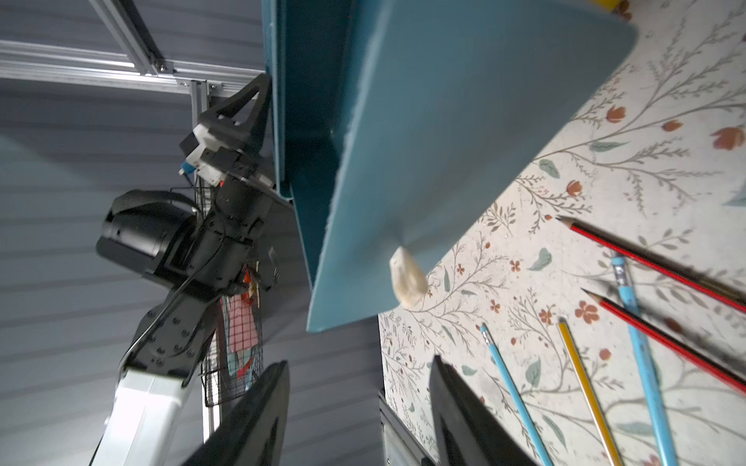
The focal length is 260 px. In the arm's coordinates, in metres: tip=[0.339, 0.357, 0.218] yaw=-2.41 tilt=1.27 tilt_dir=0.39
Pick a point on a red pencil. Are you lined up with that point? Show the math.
Red pencil: pixel (594, 233)
Going straight down, the gripper lands at: (687, 305)
Gap right in the picture ≈ -0.049 m
Gap up in the picture ≈ 0.033 m
Picture right, in the arm's axes = (cos(yaw), sin(yaw)) = (cos(-2.41), sin(-2.41)) = (-0.744, -0.668)
Picture up, in the arm's axes = (-sin(yaw), cos(yaw)) = (0.668, -0.744)
Move = gap right * picture right + gap up * picture up = -0.049 * (-0.744, -0.668) + 0.033 * (0.668, -0.744) = (0.059, 0.008) m
Target = tip + move = (0.339, 0.357) + (0.059, 0.008) = (0.398, 0.365) m
Length of the move = sqrt(0.059^2 + 0.008^2) = 0.060 m
Lined up (within 0.02 m)? 0.060 >= 0.02, so no
